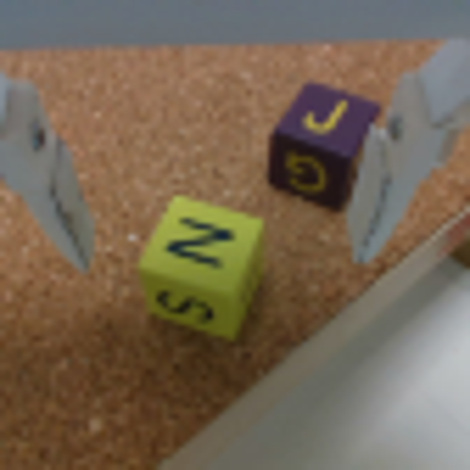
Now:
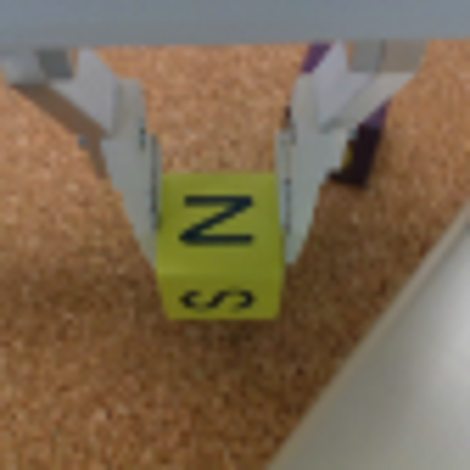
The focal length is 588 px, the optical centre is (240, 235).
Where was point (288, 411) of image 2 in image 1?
[231, 385]
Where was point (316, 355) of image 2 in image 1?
[266, 343]
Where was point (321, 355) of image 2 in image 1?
[271, 344]
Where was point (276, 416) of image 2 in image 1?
[221, 388]
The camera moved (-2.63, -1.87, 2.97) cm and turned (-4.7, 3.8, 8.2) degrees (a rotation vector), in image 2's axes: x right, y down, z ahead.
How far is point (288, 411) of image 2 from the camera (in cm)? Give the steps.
In image 1: (231, 385)
Lens distortion: small
With the camera's turn undone = (231, 385) rotated by (4.7, -3.8, -8.2) degrees = (210, 337)
Parallax in x = 210 - 288 = -78 px
Pixels from centre = 210 - 240 = -30 px
Depth = (focal length * move right - pixels from centre * move ahead) / parallax = (588 * (-2.63) - (-30) * 2.97) / (-78) = (-1546.44 - (-89.1)) / (-78) = -1457.34 / (-78) = 18.7 cm
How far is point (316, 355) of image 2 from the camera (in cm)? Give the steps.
In image 1: (266, 343)
Lens distortion: small
With the camera's turn undone = (266, 343) rotated by (4.7, -3.8, -8.2) degrees = (239, 292)
Parallax in x = 239 - 316 = -77 px
Pixels from centre = 239 - 240 = -1 px
Depth = (focal length * move right - pixels from centre * move ahead) / parallax = (588 * (-2.63) - (-1) * 2.97) / (-77) = (-1546.44 - (-2.97)) / (-77) = -1543.47 / (-77) = 20.0 cm
